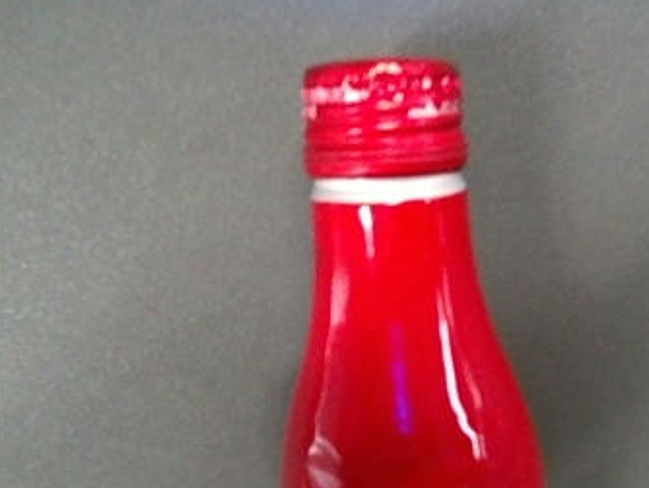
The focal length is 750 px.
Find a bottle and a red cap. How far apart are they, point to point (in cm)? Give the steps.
Bottle: at (412, 487), depth: about 11.9 cm
Red cap: at (381, 117), depth: about 11.3 cm
Offset in the image plane: about 5.7 cm
Depth offset = 11.9 - 11.3 = 0.6 cm
Distance = sqrt(offset in the image plane^2 + depth offset^2) = sqrt(5.7^2 + 0.6^2) = 5.7 cm
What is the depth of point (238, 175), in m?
0.154
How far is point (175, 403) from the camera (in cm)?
16.9
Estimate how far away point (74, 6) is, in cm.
14.4
